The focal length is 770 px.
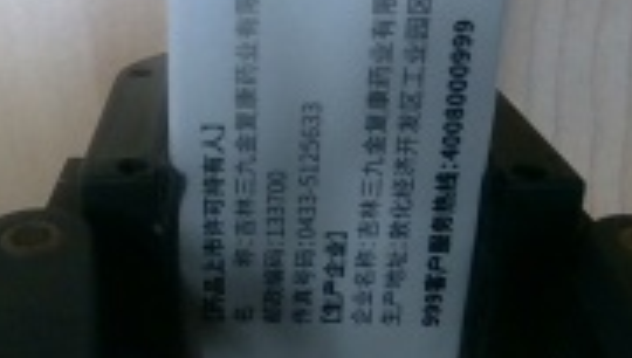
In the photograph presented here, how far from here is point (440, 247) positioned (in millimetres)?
82

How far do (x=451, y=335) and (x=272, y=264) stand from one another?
2.1cm

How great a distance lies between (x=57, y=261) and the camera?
2.69 inches

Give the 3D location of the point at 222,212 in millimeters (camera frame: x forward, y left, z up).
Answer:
(78, 10, -3)

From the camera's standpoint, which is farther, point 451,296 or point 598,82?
point 598,82

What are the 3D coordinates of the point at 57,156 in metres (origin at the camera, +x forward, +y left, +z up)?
(0.220, 0.077, 0.007)

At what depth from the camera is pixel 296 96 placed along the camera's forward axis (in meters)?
0.07

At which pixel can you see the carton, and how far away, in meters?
[338, 15], 0.070 meters

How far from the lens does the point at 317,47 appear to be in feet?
0.23

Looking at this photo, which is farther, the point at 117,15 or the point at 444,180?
the point at 117,15

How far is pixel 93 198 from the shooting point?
0.08 meters

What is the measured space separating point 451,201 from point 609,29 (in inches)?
6.05

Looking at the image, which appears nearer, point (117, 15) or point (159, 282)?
point (159, 282)

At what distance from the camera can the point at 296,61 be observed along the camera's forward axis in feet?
0.24

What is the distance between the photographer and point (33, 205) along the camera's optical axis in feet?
0.75

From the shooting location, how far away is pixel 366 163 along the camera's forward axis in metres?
0.08

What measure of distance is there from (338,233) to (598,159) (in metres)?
0.17

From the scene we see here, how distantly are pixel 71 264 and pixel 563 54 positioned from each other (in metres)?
0.18
